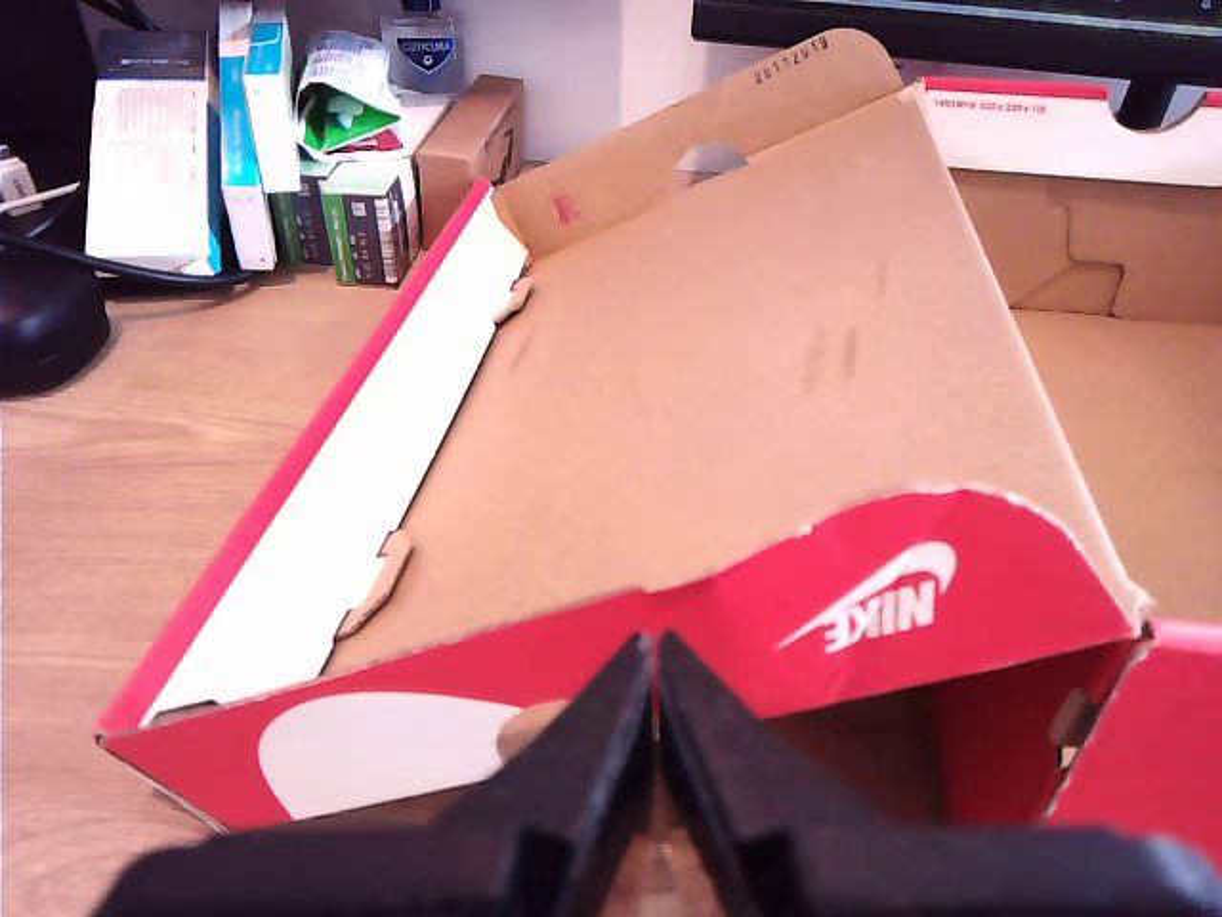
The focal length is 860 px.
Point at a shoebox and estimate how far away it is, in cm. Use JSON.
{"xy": [736, 409], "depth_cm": 24.1}
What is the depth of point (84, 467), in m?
0.319
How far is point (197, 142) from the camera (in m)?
0.396
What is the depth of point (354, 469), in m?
0.275
